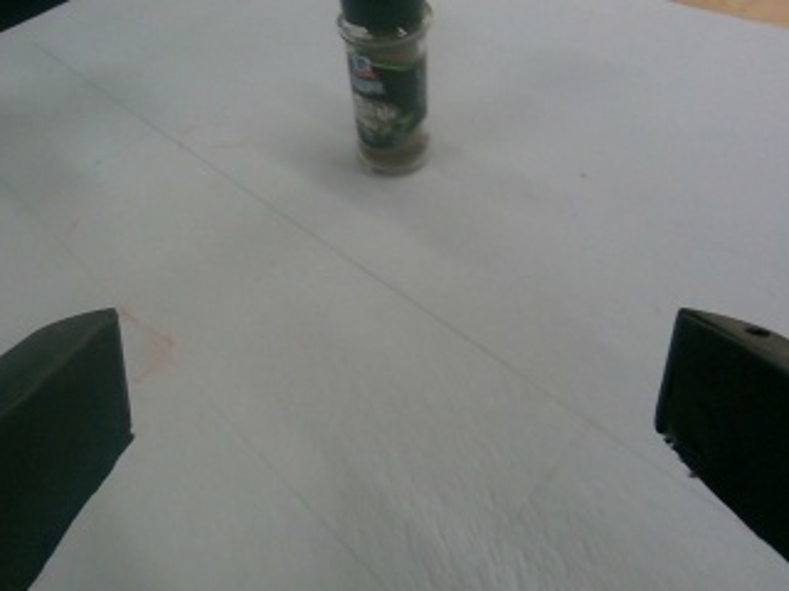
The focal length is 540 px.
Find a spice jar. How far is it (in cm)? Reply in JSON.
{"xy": [383, 25], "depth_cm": 22.5}
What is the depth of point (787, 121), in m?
0.276
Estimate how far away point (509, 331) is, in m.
0.224
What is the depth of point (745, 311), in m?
0.216
